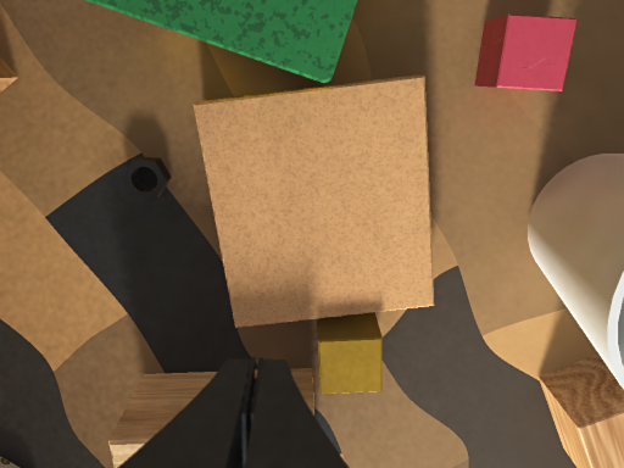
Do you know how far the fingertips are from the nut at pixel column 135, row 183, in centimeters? approx. 13 centimetres
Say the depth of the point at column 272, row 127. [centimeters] approx. 18 centimetres
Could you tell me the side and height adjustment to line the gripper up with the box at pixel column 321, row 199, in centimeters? right 2 centimetres; up 2 centimetres
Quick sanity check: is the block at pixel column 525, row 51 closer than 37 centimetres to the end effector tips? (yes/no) yes
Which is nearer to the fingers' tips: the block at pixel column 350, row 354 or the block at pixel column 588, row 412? the block at pixel column 350, row 354
